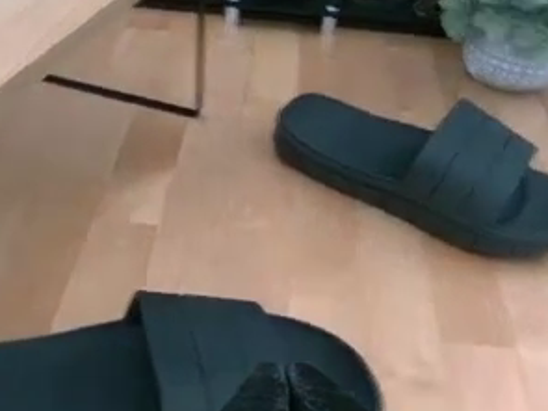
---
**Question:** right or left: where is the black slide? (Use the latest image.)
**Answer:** left

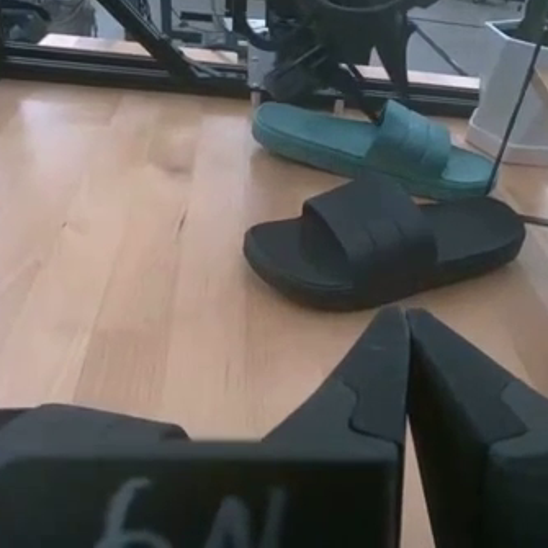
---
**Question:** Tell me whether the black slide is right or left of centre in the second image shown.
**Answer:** right

